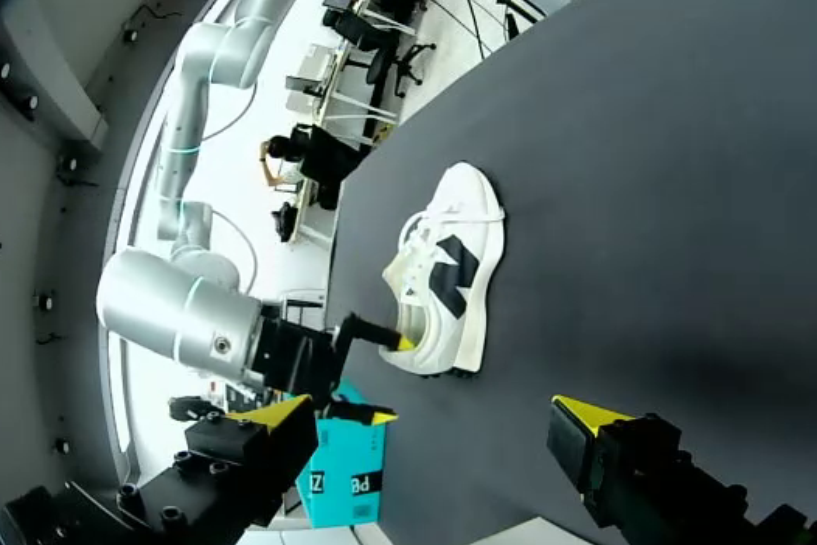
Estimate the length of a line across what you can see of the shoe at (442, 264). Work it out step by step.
Actual size ≈ 28.1 cm
Edges: (421, 375), (462, 163)
Size in the image = √((462 - 421)² + (375 - 163)²) = 216 px
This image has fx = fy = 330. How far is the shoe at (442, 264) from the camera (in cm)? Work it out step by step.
Depth = focal length · actual size / size in the image = 330 · 28.1 / 216 = 42.9 cm
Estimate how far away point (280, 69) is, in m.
3.021
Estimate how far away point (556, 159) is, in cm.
34.9
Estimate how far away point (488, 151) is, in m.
0.461
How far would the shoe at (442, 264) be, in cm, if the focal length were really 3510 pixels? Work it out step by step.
Depth = focal length · actual size / size in the image = 3510 · 28.1 / 216 = 456.6 cm
